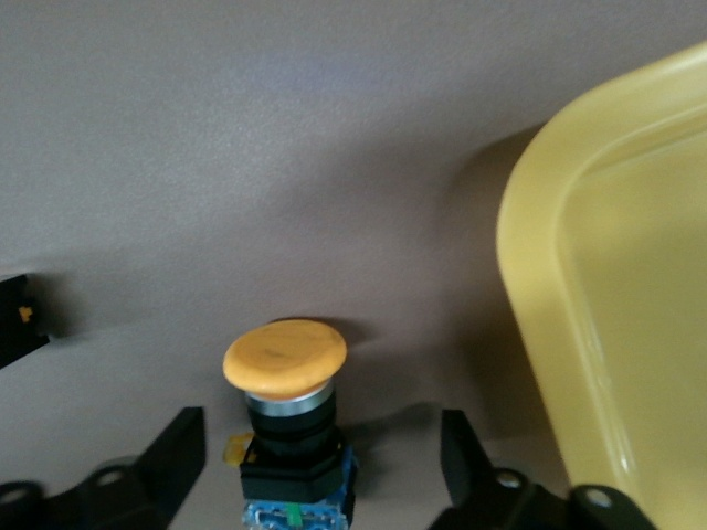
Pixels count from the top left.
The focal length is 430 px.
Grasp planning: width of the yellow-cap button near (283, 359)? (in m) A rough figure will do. 0.04 metres
